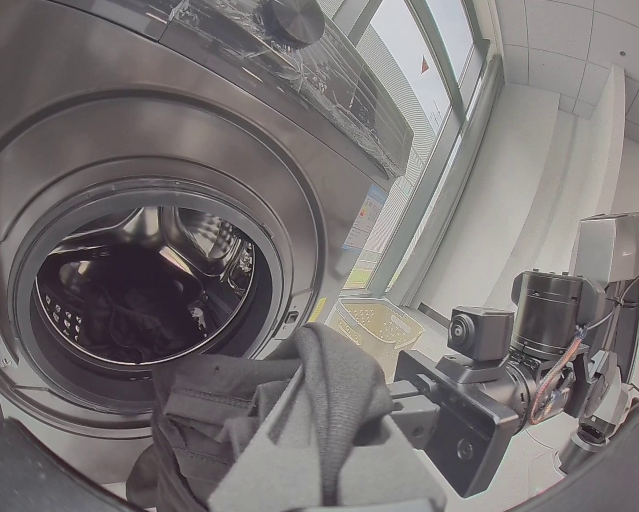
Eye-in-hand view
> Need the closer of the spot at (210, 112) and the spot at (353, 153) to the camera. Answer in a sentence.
That's the spot at (210, 112).
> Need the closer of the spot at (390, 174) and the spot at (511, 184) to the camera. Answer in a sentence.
That's the spot at (390, 174).
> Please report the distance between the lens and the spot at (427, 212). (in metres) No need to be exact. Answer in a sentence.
The depth is 2.0 m.
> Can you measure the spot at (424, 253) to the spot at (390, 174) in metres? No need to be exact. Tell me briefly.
Around 1.9 m.
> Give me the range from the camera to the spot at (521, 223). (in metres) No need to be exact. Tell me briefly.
Maybe 1.7 m.
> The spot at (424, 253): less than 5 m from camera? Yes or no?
Yes.
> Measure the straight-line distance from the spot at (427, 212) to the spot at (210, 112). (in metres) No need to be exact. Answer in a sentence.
It's about 2.2 m.
